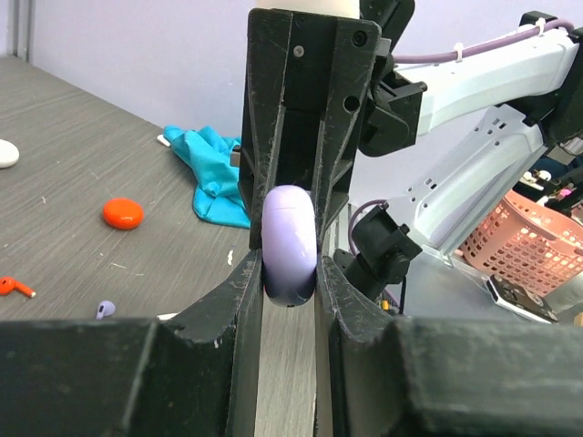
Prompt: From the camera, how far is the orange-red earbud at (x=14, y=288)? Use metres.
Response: Maybe 0.338 m.

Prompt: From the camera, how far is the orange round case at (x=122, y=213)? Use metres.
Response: Maybe 0.458 m.

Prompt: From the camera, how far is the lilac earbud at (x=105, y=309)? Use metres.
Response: Maybe 0.353 m.

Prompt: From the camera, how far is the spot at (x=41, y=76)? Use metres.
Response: Maybe 0.679 m.

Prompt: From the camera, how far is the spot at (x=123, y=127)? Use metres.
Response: Maybe 0.665 m.

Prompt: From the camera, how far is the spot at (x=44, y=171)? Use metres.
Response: Maybe 0.483 m.

